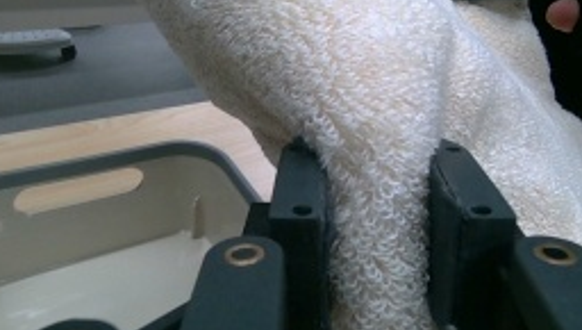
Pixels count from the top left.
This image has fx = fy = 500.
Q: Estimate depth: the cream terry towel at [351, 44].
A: About 9.5 centimeters.
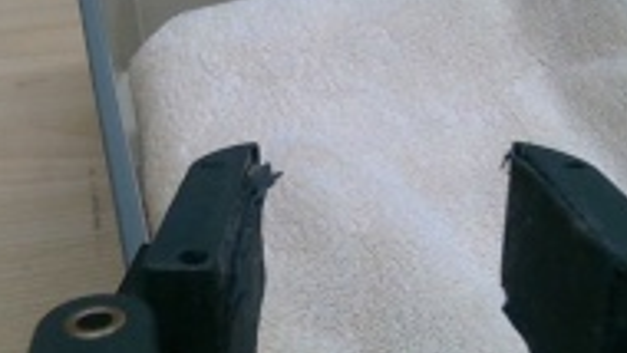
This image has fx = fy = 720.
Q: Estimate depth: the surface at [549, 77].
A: About 23.2 centimeters.
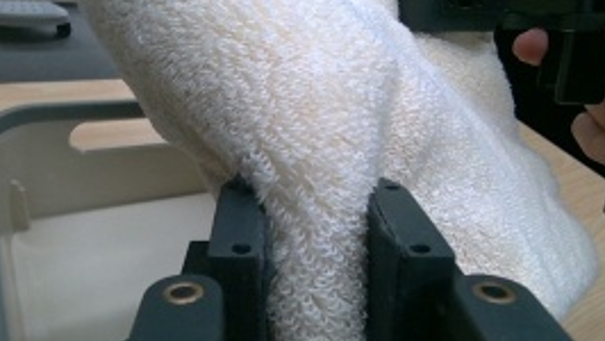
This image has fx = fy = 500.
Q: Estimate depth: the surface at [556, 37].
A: About 22.7 centimeters.
